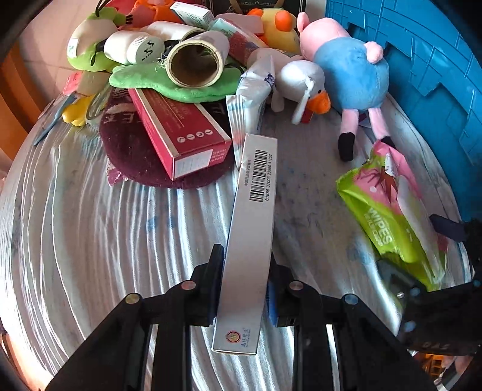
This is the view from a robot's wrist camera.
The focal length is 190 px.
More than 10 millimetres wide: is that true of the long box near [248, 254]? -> yep
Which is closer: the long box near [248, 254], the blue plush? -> The long box is nearer.
